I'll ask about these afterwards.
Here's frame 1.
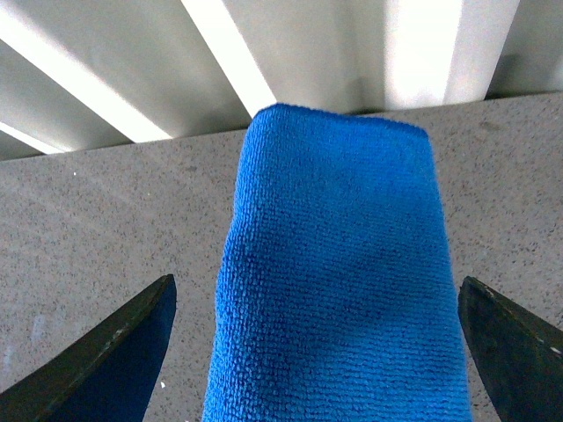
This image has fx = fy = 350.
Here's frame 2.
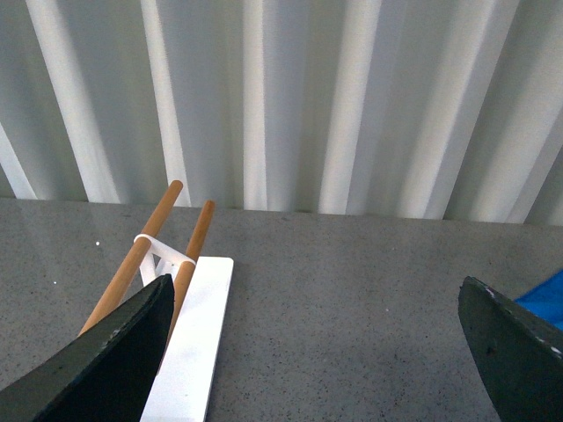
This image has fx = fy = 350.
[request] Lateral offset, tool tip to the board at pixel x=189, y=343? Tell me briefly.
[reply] 11.4 cm left or so.
